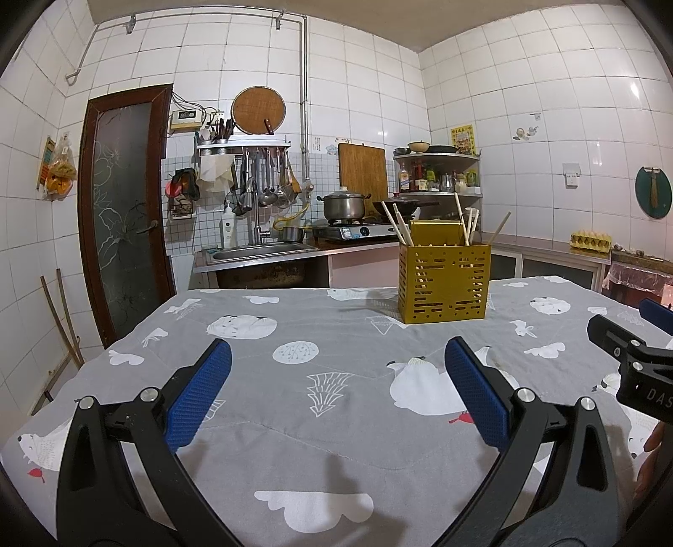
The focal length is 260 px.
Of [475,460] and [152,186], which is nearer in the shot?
[475,460]

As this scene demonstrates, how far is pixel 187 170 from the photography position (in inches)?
48.92

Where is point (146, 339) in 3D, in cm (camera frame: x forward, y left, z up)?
(32.3, 30.3, -11.4)

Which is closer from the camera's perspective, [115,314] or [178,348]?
[178,348]

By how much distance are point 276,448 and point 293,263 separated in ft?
3.562

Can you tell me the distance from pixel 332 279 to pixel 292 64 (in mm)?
1601

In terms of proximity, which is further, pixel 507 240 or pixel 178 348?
pixel 507 240

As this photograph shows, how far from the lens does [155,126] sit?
1140 mm

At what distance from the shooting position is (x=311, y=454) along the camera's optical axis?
169mm

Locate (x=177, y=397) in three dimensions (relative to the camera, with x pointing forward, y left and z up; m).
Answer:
(0.064, 0.051, -0.041)

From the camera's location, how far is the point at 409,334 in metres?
0.373

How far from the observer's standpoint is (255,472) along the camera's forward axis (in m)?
0.146

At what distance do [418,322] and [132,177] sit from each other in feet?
5.560

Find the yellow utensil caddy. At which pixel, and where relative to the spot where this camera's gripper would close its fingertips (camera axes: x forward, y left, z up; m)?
(444, 284), offset (0.267, -0.176, 0.008)

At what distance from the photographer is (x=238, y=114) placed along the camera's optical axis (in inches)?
53.95

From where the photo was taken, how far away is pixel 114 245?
1.167 m

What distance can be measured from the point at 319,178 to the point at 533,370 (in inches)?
67.89

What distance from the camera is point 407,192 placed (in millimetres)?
2038
